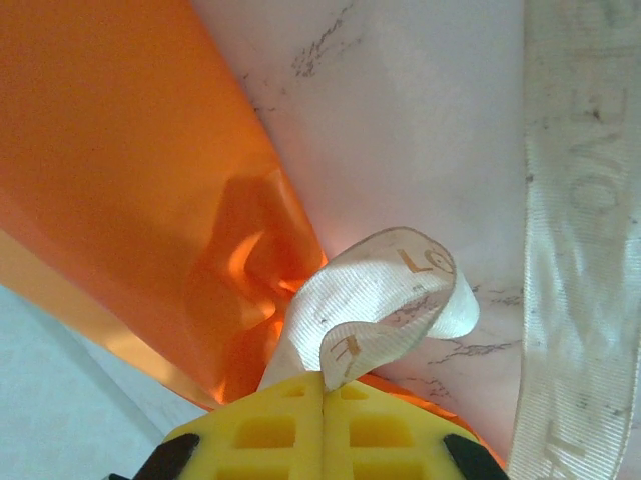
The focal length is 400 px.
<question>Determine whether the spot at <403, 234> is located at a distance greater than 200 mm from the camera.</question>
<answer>no</answer>
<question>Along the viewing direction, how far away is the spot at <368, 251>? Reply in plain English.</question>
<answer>From the viewpoint of this photo, the spot at <368, 251> is 94 mm away.</answer>
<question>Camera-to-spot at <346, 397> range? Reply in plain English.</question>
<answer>The camera is separated from the spot at <346, 397> by 79 mm.</answer>
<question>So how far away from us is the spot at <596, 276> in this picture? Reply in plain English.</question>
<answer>The camera sees the spot at <596, 276> at a depth of 90 mm.</answer>
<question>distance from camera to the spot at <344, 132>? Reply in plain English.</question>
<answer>Seen from the camera, the spot at <344, 132> lies at a depth of 109 mm.</answer>
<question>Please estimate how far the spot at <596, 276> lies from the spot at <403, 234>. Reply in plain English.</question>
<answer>From the spot at <596, 276> to the spot at <403, 234> it is 45 mm.</answer>
